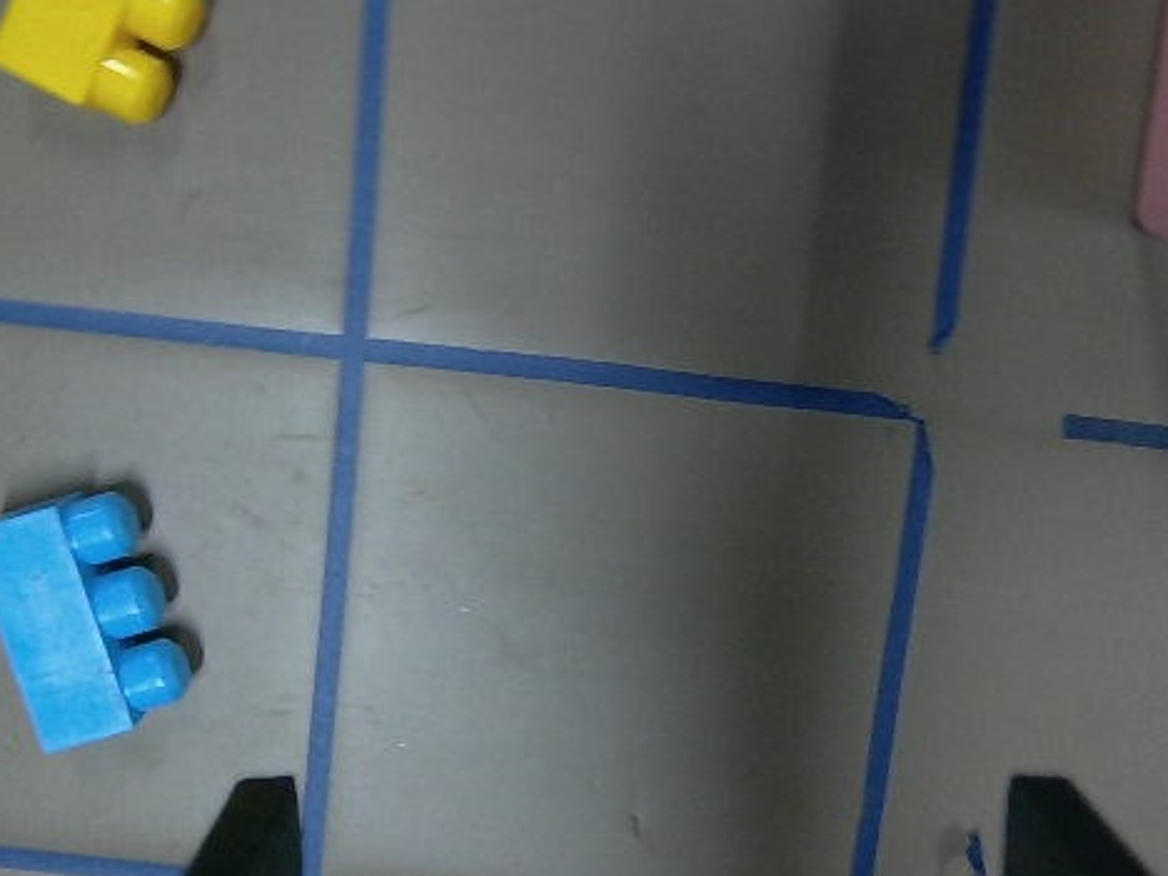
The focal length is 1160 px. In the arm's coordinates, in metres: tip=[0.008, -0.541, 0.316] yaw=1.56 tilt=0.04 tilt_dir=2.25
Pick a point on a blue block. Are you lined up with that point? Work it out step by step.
Blue block: at (73, 617)
Going straight down, the gripper lands at: (580, 451)
Gap right in the image: about -0.201 m
Gap up in the image: about -0.058 m
Image right, in the arm's axes = (cos(yaw), sin(yaw)) = (cos(1.56), sin(1.56)) = (0.011, 1.000)
Image up, in the arm's axes = (-sin(yaw), cos(yaw)) = (-1.000, 0.011)
Move = gap right * image right + gap up * image up = -0.201 * (0.011, 1.000) + (-0.058) * (-1.000, 0.011) = (0.056, -0.202) m
New position = tip + move = (0.008, -0.541) + (0.056, -0.202) = (0.064, -0.743) m
Distance to move = sqrt(0.056^2 + (-0.202)^2) = 0.210 m
Lined up (within 0.02 m)? 0.210 >= 0.02, so no
